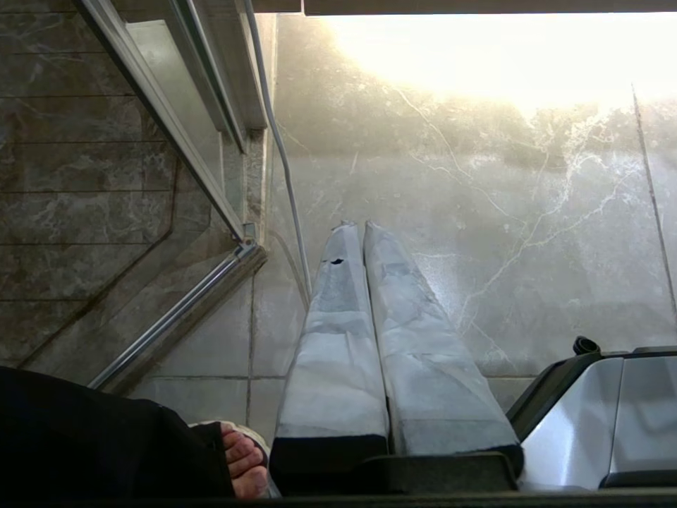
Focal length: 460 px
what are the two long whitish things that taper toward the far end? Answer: They look like the gripper's two fingers, wrapped in worn white material.
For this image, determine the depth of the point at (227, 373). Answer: 54.0 cm.
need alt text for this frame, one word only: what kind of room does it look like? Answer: Bathroom
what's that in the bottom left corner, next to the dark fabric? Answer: It's a person's bare toes in a sandal or slipper.
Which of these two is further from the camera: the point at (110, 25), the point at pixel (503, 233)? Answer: The point at pixel (503, 233).
